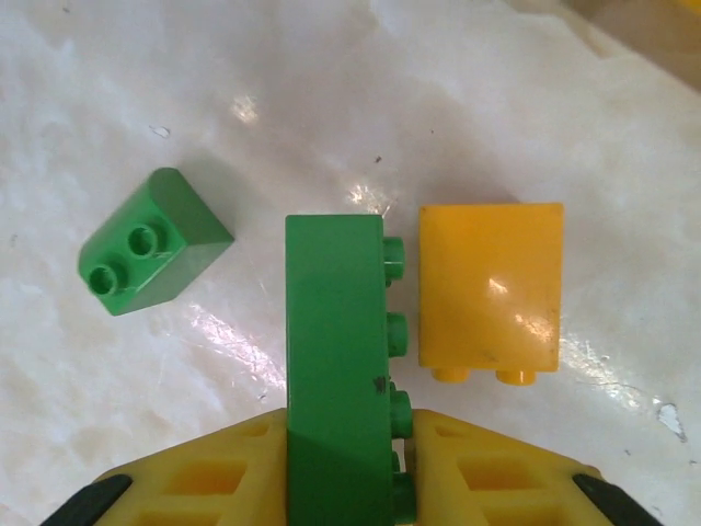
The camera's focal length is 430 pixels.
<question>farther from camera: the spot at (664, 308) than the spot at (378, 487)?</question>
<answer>Yep.</answer>
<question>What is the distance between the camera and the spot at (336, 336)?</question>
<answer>81 millimeters.</answer>
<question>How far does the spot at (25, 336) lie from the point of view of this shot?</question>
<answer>157 millimeters.</answer>
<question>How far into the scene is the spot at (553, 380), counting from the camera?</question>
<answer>128 millimeters.</answer>
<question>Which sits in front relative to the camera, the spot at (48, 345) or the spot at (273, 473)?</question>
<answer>The spot at (273, 473).</answer>
